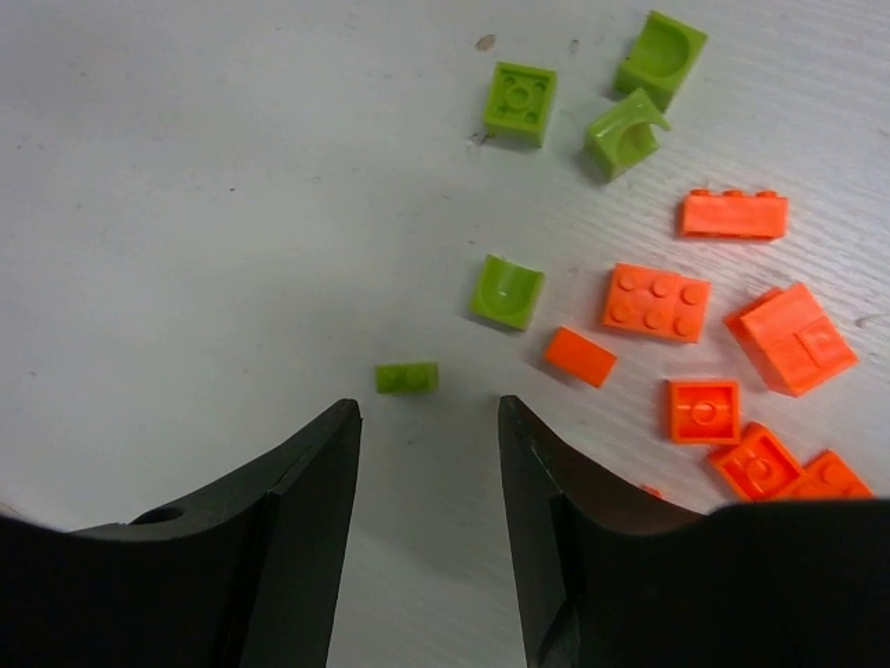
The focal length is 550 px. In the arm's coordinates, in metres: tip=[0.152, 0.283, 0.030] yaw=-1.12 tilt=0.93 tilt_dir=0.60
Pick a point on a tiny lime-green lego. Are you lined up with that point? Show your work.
Tiny lime-green lego: pixel (406, 377)
Where the gripper would land, going straight down: (436, 406)
Offset right in the image: about -0.007 m
Offset up in the image: about 0.009 m
Image right, in the arm's axes = (cos(yaw), sin(yaw)) = (cos(-1.12), sin(-1.12)) = (0.436, -0.900)
Image up, in the arm's axes = (-sin(yaw), cos(yaw)) = (0.900, 0.436)
Move = offset right * image right + offset up * image up = -0.007 * (0.436, -0.900) + 0.009 * (0.900, 0.436) = (0.005, 0.010) m
Goal = tip + move = (0.152, 0.283) + (0.005, 0.010) = (0.157, 0.293) m
Length of the move = sqrt(0.005^2 + 0.010^2) = 0.011 m
Lined up (within 0.02 m)? 0.011 < 0.02, so yes
